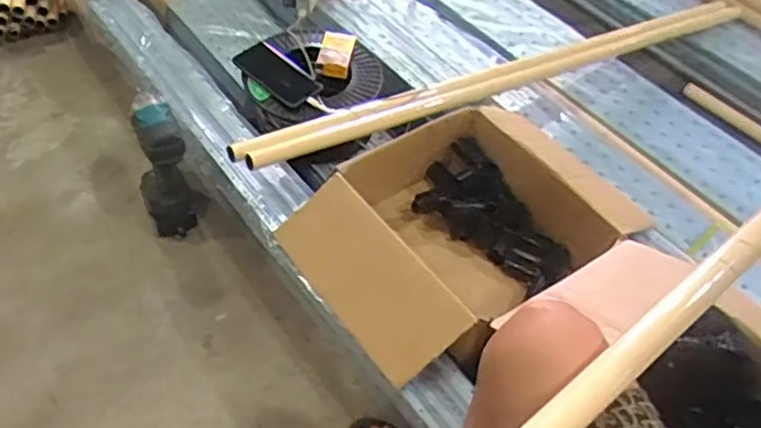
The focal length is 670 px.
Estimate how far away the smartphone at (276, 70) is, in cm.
114.9
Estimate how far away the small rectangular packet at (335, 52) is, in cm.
117.3
